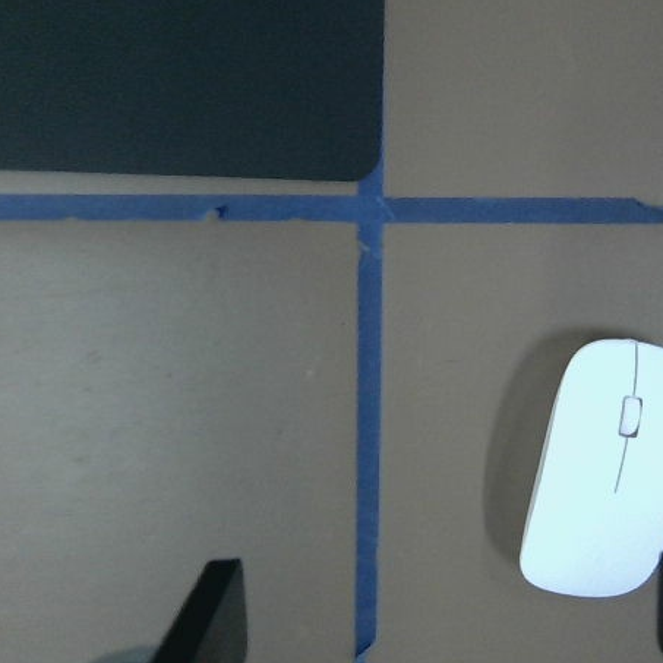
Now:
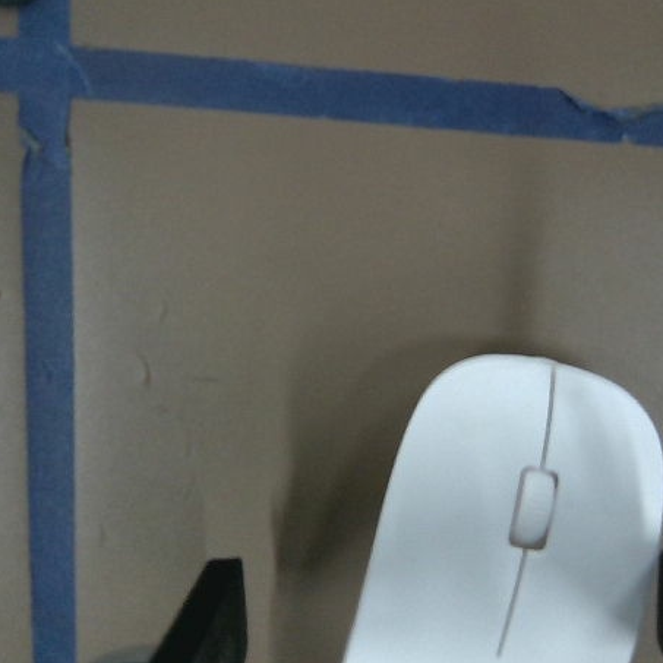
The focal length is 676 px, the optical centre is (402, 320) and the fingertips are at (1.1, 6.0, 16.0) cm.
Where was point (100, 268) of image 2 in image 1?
[396, 308]
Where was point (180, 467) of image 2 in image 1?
[436, 407]
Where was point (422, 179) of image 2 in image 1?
[562, 250]
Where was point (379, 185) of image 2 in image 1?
[540, 255]
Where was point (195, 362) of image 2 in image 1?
[444, 352]
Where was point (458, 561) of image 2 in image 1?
[595, 446]
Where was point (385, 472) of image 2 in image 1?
[547, 401]
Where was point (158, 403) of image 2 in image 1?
[425, 375]
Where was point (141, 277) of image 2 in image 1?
[417, 311]
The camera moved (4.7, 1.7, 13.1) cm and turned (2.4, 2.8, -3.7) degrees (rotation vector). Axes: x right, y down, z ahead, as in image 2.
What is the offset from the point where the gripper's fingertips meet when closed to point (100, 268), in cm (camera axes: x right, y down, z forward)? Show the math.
Same point in image 1: (396, 308)
Lens distortion: small
Without the rotation = (396, 308) rotated by (-2.4, -2.8, 3.7) degrees = (363, 335)
Shift in x = 363 − 100 = 263 px
Pixels from centre = 363 − 402 = -39 px
Depth = (focal length × move right − pixels from centre × move ahead) / shift = (676 × 4.7 − (-39) × 13.1) / 263 = (3177.2 − (-510.9)) / 263 = 3688.1 / 263 = 14.0 cm
Right of the camera = (x − centre x) × depth / focal length = (100 − 402) × 14.0 / 676 = -6.3 cm
Down from the camera = (y − centre y) × depth / focal length = (268 − 320) × 14.0 / 676 = -1.1 cm
From the fingertips = (right, down, depth) − fingertips = (-6.3, -1.1, 14.0) − (1.1, 6.0, 16.0) = (-7.4, -7.1, -2.0) cm
Between the fingers? no
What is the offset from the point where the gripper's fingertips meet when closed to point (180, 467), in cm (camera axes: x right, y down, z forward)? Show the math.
Same point in image 1: (436, 407)
Lens distortion: small
Without the rotation = (436, 407) rotated by (-2.4, -2.8, 3.7) degrees = (396, 437)
Shift in x = 396 − 180 = 216 px
Pixels from centre = 396 − 402 = -6 px
Depth = (focal length × move right − pixels from centre × move ahead) / shift = (676 × 4.7 − (-6) × 13.1) / 216 = (3177.2 − (-78.6)) / 216 = 3255.8 / 216 = 15.1 cm
Right of the camera = (x − centre x) × depth / focal length = (180 − 402) × 15.1 / 676 = -5.0 cm
Down from the camera = (y − centre y) × depth / focal length = (467 − 320) × 15.1 / 676 = 3.3 cm
From the fingertips = (right, down, depth) − fingertips = (-5.0, 3.3, 15.1) − (1.1, 6.0, 16.0) = (-6.1, -2.7, -0.9) cm
Between the fingers? no
